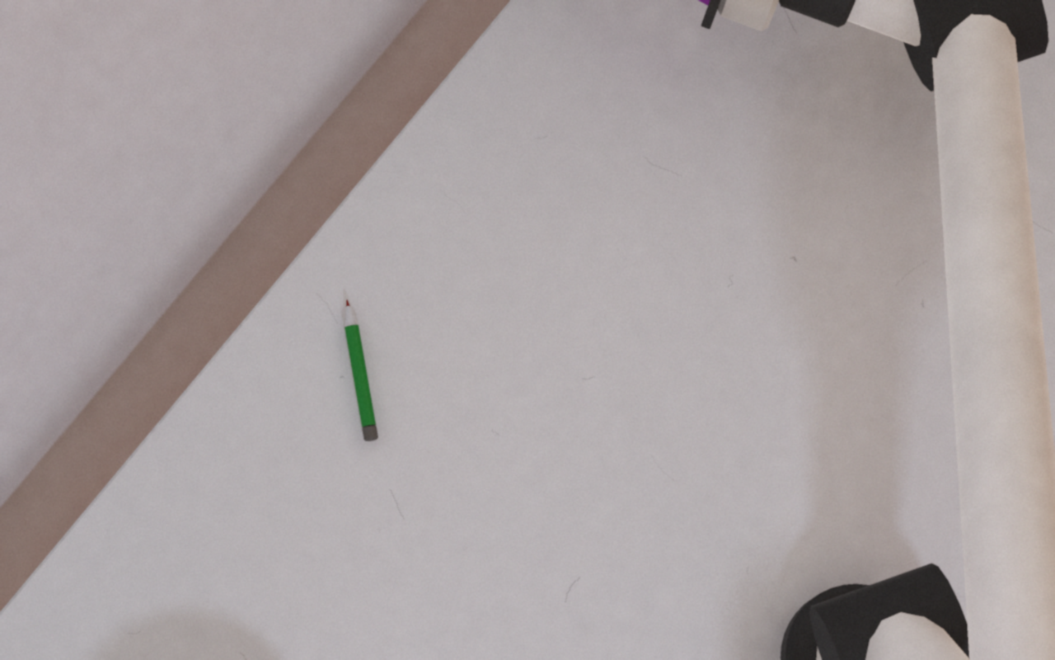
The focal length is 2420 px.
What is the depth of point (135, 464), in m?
1.466
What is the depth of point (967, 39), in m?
1.397
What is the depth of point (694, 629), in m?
1.451
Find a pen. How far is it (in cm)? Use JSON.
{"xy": [360, 376], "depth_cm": 146.9}
